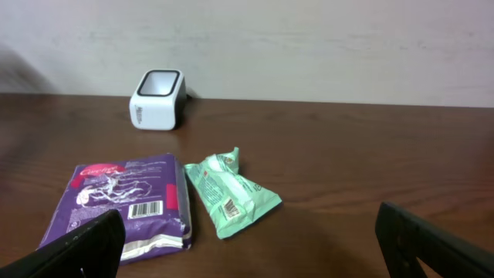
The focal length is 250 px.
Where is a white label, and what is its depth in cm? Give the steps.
Location: (144, 209)
Edges: (129, 212), (162, 207)
Span in pixels = sqrt((162 - 129)^2 + (212 - 207)^2) = 33 px
Real span: about 3.2 cm
Depth = focal length * real span / span in pixels = 250 * 3.2 / 33 = 24.2 cm
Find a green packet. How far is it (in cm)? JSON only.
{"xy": [237, 201], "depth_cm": 28.5}
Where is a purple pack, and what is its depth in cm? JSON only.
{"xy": [137, 186], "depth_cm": 26.7}
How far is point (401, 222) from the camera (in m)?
0.081
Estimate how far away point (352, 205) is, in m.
0.318
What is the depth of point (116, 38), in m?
0.565
